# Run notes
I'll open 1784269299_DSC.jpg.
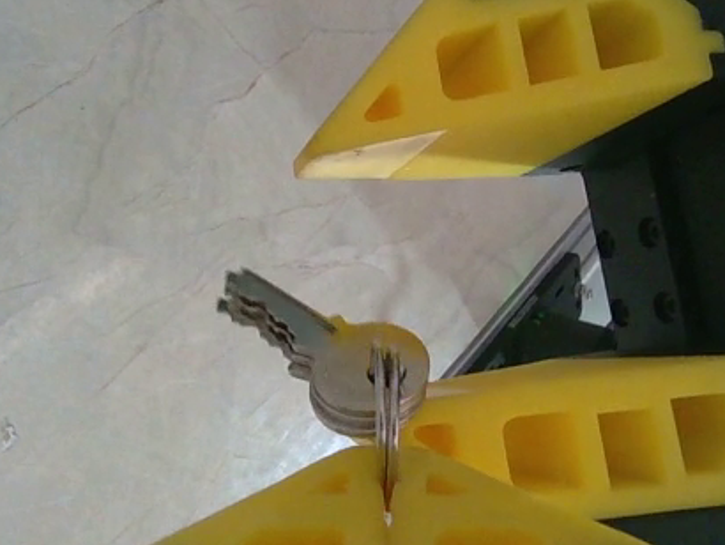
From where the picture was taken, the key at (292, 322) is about 4.4 inches away.
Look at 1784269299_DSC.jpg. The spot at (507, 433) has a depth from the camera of 4.3 inches.
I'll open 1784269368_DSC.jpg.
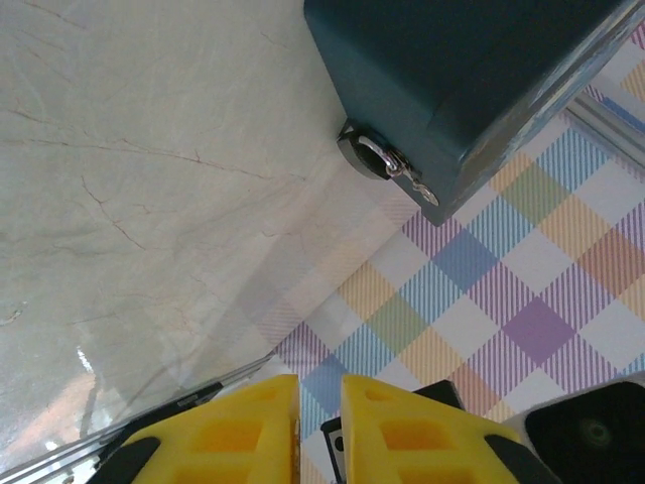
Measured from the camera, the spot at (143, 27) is 4.0 inches away.
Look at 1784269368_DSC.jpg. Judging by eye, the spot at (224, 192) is 7.5 inches from the camera.
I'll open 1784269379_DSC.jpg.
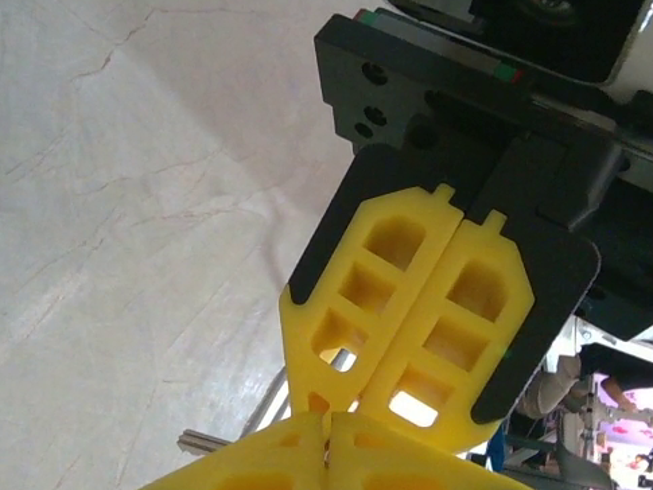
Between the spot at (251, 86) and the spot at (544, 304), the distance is 11.5 inches.
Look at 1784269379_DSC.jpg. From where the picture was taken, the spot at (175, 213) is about 11.6 inches away.
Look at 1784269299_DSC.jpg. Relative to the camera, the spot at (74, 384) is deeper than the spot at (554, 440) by 6.0 inches.
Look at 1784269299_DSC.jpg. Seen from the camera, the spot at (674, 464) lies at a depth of 3.9 inches.
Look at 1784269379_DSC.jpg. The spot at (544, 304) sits 3.9 inches from the camera.
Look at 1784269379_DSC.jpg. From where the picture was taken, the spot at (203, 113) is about 12.3 inches away.
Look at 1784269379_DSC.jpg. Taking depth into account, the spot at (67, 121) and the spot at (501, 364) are 8.5 inches apart.
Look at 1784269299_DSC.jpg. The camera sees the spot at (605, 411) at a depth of 4.0 inches.
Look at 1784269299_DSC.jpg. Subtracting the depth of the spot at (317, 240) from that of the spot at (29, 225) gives -4.5 inches.
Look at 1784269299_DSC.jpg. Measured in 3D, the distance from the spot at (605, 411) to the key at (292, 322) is 1.9 inches.
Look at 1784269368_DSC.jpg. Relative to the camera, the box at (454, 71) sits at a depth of 4.3 inches.
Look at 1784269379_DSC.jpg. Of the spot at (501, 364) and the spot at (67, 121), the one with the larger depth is the spot at (67, 121).
